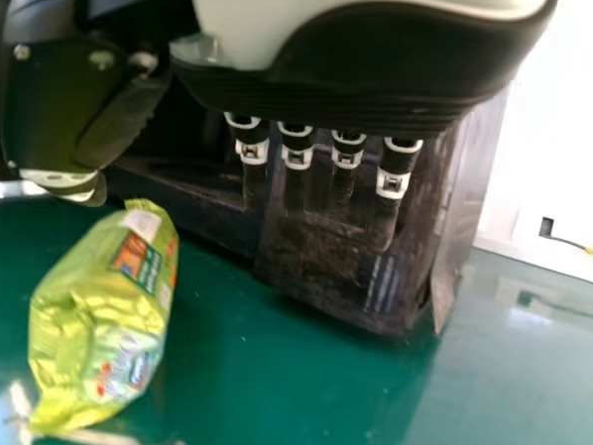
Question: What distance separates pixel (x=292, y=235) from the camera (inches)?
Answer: 8.6

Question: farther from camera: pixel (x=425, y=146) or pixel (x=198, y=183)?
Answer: pixel (x=198, y=183)

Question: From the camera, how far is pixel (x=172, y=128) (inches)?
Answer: 19.7

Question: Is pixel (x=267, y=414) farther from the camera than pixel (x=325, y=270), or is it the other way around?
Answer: pixel (x=325, y=270)

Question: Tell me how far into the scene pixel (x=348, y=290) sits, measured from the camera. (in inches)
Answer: 7.9

